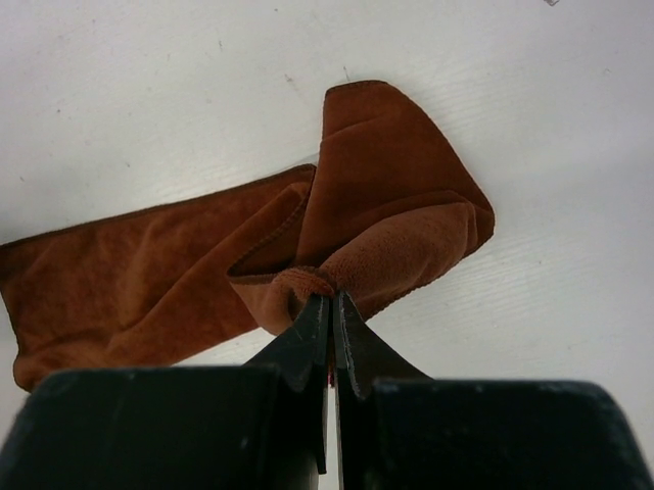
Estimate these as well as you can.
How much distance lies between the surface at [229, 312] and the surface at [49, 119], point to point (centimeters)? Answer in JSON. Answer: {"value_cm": 22.2}
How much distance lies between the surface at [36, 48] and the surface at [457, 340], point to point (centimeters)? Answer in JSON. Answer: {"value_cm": 41.2}
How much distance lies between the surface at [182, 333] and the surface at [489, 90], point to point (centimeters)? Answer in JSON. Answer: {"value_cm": 30.2}
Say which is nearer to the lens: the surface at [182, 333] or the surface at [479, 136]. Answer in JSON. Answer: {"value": "surface at [479, 136]"}
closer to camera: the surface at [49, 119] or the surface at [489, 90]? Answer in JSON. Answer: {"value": "surface at [489, 90]"}
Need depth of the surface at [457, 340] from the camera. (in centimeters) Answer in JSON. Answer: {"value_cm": 31.6}
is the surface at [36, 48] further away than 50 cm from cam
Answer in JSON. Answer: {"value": false}
